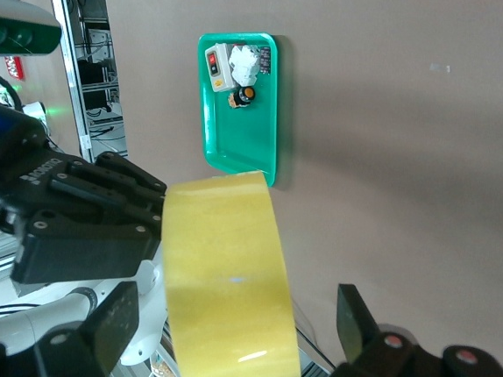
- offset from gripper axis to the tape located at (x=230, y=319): Left by 0 cm, down by 1 cm
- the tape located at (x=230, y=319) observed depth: 16 cm
